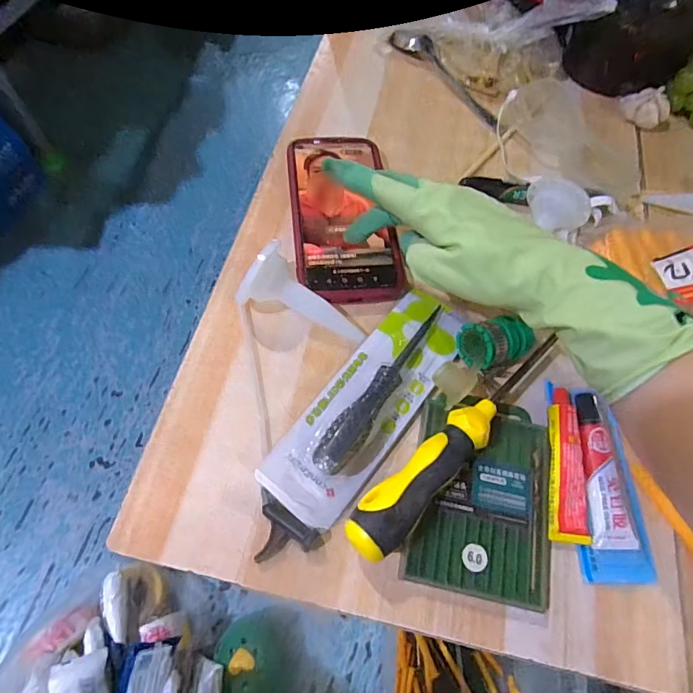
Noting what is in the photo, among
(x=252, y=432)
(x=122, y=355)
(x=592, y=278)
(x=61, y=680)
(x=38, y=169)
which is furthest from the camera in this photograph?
(x=38, y=169)

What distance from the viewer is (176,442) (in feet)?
0.978

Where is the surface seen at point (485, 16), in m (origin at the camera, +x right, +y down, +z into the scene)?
(0.150, -0.356, 0.503)

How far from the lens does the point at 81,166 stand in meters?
1.016

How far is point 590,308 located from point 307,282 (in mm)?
192

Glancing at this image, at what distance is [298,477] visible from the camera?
285 millimetres

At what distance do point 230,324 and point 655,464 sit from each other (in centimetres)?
27.1

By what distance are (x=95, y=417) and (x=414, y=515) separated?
685 millimetres

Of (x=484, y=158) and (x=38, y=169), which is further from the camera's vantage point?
(x=38, y=169)

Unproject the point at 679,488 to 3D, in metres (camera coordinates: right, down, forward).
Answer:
(0.165, 0.070, 0.230)

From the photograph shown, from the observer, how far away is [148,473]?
0.946ft

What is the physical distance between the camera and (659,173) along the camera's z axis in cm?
47.3

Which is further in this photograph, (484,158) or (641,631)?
(484,158)

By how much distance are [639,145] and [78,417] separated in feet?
2.831

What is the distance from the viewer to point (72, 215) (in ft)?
3.331

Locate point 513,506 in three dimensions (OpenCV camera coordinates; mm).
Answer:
(104, 99, 290)

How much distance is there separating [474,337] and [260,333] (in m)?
0.151

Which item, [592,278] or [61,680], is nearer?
[592,278]

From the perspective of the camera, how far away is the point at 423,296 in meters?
0.359

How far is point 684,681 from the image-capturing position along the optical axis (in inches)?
10.46

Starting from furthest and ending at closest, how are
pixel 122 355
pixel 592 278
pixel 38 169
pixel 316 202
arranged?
pixel 38 169
pixel 122 355
pixel 316 202
pixel 592 278

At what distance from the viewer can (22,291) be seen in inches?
34.23

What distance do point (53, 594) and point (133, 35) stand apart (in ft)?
3.734
